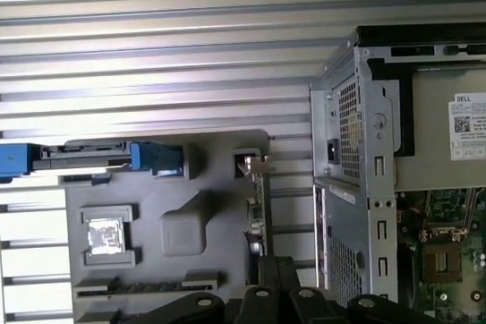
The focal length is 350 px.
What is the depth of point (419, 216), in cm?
36.5
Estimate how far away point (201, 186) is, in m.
0.37
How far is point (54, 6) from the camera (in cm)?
37.3
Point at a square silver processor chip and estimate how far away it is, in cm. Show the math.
Location: (106, 239)
Opposite edges: (106, 218), (106, 254)
Span in the image = 254 - 218 = 36 px
True span ≈ 3.7 cm
Distance = focal length · true span / span in the image = 350 · 3.7 / 36 = 36.0 cm
